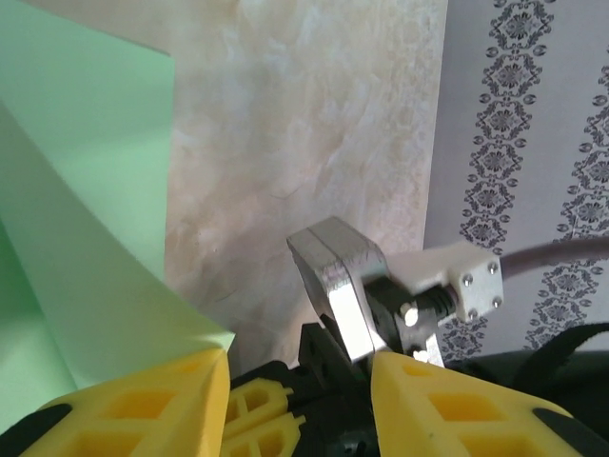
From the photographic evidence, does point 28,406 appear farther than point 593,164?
No

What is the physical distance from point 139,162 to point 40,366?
6.5 cm

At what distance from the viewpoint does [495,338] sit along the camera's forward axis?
682mm

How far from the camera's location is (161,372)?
0.249 ft

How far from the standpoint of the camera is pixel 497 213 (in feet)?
1.94

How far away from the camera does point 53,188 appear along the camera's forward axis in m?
0.10

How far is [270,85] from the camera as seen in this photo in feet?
0.56

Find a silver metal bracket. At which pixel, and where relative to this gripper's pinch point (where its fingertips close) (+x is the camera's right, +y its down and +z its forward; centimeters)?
(338,286), offset (1.1, -1.8, 1.8)

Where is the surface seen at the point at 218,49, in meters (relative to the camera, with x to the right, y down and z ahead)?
(-0.030, -0.068, 0.139)

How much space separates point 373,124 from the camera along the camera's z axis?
0.957 feet

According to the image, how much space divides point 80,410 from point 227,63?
126 millimetres

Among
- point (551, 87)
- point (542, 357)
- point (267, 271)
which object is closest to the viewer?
point (542, 357)

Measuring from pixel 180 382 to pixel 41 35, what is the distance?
8.8 cm

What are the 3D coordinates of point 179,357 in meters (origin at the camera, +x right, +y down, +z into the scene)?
(-0.027, 0.028, 0.084)

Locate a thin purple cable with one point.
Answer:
(561, 252)

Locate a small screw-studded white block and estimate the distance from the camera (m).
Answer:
(457, 280), 0.110 m

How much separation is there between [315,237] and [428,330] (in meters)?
0.05

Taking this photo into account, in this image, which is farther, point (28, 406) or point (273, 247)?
point (273, 247)

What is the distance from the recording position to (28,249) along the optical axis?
0.10 metres

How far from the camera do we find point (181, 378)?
0.243 ft
